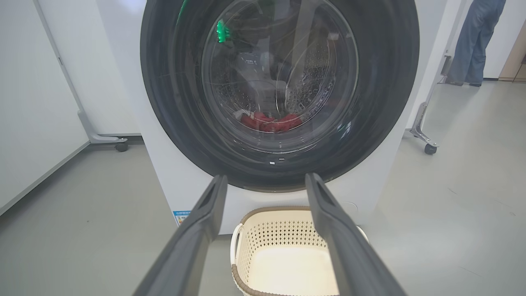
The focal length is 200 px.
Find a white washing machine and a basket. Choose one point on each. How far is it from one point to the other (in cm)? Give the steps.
White washing machine: pixel (276, 77), depth ≈ 44.0 cm
Basket: pixel (280, 257), depth ≈ 53.2 cm
Offset across the image ≈ 44.6 cm
Depth offset = 53.2 − 44.0 = 9.2 cm
Straight-line distance = √(offset across the image² + depth offset²) = √(44.6² + 9.2²) = 45.5 cm
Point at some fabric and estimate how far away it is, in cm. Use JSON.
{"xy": [466, 70], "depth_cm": 213.9}
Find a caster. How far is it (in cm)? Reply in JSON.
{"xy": [430, 150], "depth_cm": 99.3}
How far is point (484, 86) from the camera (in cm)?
219.4
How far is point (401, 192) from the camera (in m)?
0.753
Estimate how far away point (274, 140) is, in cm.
45.9
